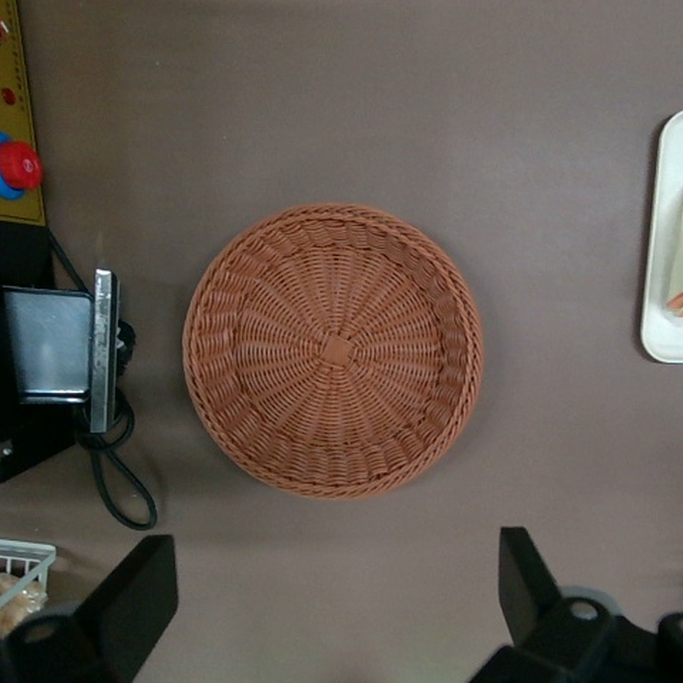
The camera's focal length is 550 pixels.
Question: More than 5 inches wide: is that true of the round reddish-brown basket?
Answer: yes

